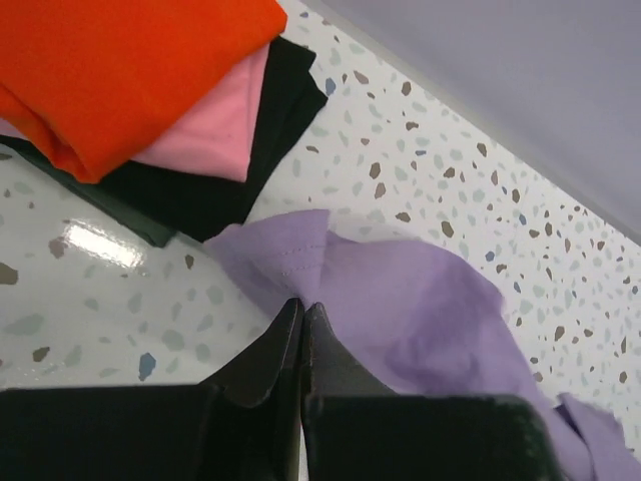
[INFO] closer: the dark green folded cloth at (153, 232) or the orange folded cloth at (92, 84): orange folded cloth
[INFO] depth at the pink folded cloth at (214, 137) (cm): 30
